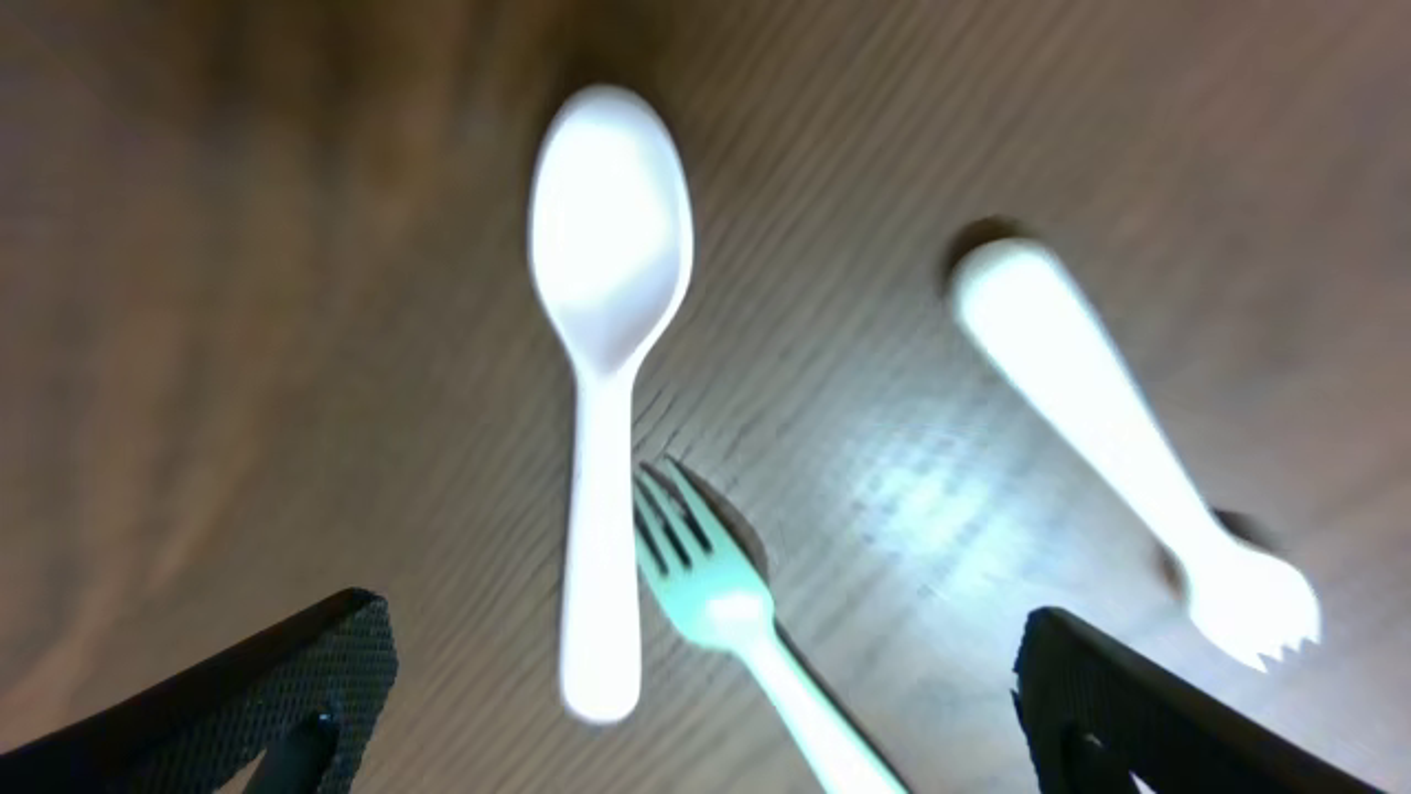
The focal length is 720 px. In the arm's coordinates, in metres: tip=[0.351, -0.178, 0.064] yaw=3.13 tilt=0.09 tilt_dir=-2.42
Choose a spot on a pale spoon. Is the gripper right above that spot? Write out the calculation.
Pale spoon: at (607, 243)
Spot straight below the gripper: (677, 428)
Offset right in the image ≈ -0.014 m
Offset up in the image ≈ 0.044 m
Image right, in the arm's axes = (cos(yaw), sin(yaw)) = (cos(3.13), sin(3.13)) = (-1.000, 0.012)
Image up, in the arm's axes = (-sin(yaw), cos(yaw)) = (-0.012, -1.000)
Move = offset right × image right + offset up × image up = -0.014 × (-1.000, 0.012) + 0.044 × (-0.012, -1.000) = (0.013, -0.044) m
New position = tip + move = (0.351, -0.178) + (0.013, -0.044) = (0.364, -0.222) m
Length of the move = √(0.013² + (-0.044)²) = 0.046 m
Lined up (within 0.02 m)? 0.046 ≥ 0.02, so no
